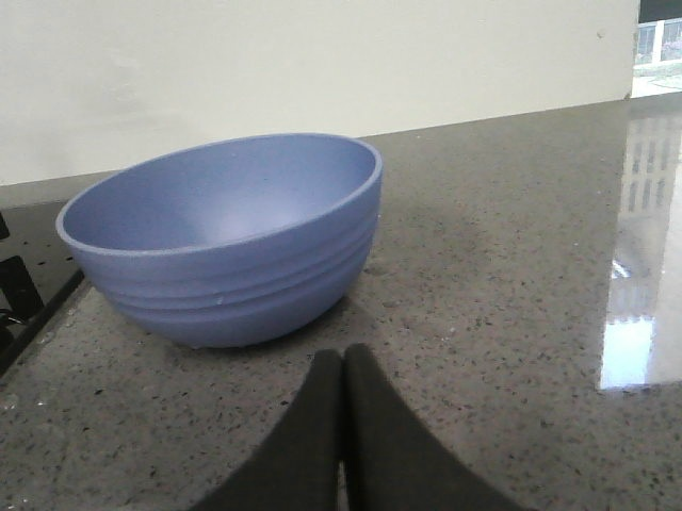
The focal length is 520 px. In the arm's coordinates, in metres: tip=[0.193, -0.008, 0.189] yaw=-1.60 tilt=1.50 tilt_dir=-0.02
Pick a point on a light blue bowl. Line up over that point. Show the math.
Light blue bowl: pixel (214, 258)
Going straight down, the gripper lands: below the image
Offset right in the image ≈ -0.046 m
Offset up in the image ≈ 0.075 m
Image right, in the arm's axes = (cos(yaw), sin(yaw)) = (cos(-1.60), sin(-1.60)) = (-0.029, -1.000)
Image up, in the arm's axes = (-sin(yaw), cos(yaw)) = (1.000, -0.029)
Move = offset right × image right + offset up × image up = -0.046 × (-0.029, -1.000) + 0.075 × (1.000, -0.029) = (0.076, 0.044) m
New position = tip + move = (0.193, -0.008) + (0.076, 0.044) = (0.269, 0.036) m
Length of the move = √(0.076² + 0.044²) = 0.088 m
Lined up before moving (within 0.02 m)? 0.088 ≥ 0.02, so no
